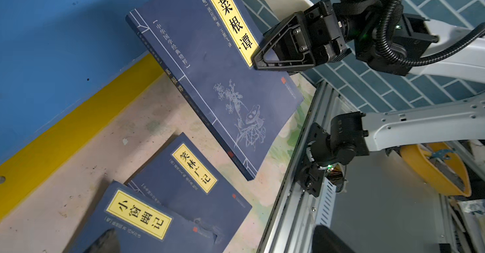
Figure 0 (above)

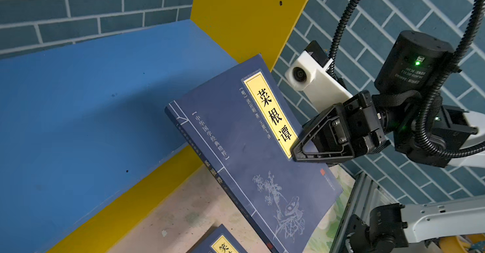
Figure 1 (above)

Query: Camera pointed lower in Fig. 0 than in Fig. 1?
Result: yes
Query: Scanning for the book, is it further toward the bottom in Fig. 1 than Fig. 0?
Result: yes
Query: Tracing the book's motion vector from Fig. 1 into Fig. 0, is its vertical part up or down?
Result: up
